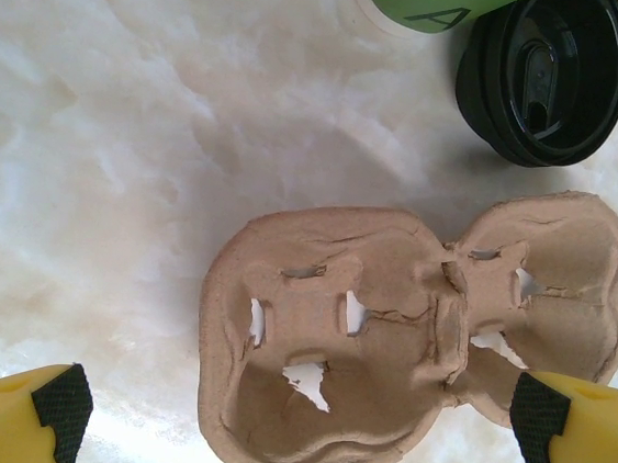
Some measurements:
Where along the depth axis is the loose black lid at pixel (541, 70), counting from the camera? 22.0 cm.
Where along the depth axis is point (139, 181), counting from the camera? 17.6 cm.
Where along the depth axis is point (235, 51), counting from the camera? 18.8 cm.
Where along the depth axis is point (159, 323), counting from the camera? 18.2 cm.
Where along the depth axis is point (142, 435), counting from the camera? 18.1 cm.
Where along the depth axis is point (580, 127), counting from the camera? 22.3 cm.
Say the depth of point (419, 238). 17.3 cm.
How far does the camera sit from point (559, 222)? 20.1 cm.
